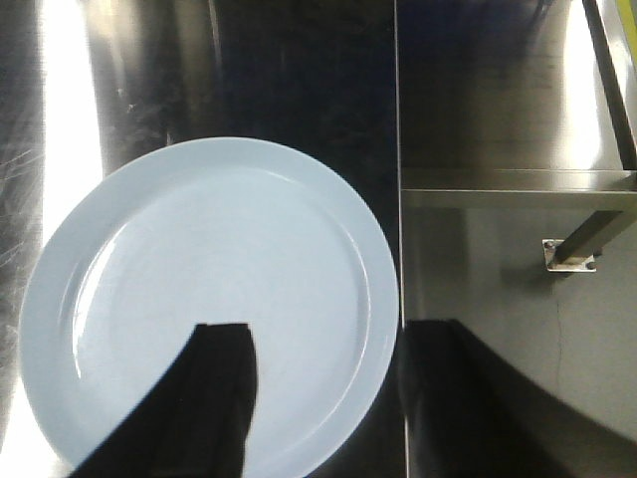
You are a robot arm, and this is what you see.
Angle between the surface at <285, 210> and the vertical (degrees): 83°
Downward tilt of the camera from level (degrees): 65°
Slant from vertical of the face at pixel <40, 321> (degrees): 42°
